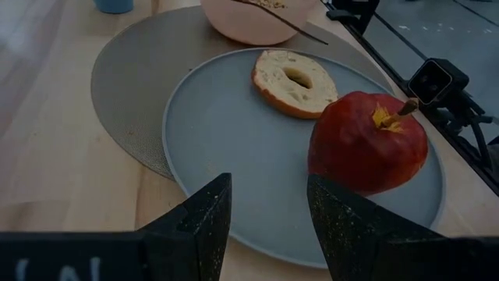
**Is the red apple on the gripper's right or left side?**
That's right.

**What is the depth value of the red apple? A rough figure will do.**
Roughly 156 mm.

**How far across, left or right, is the plate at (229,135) from the jaws? A rough figure will do.**
31 mm to the left or so.

**How far from the camera would you say the plate is? A rough figure will do.**
About 243 mm from the camera.

